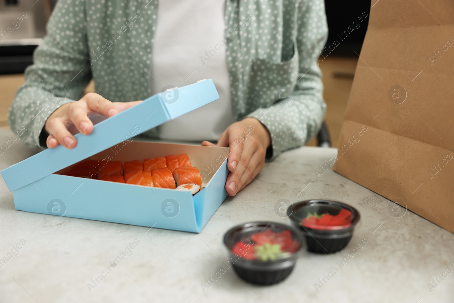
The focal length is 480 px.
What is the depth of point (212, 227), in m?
0.534
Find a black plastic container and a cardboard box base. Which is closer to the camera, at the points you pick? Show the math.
Black plastic container: at (258, 265), depth ≈ 41.8 cm
Cardboard box base: at (133, 196), depth ≈ 52.0 cm
Compare the depths: 41.8 < 52.0
Closer: black plastic container
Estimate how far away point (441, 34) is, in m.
0.515
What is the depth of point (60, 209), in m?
0.556
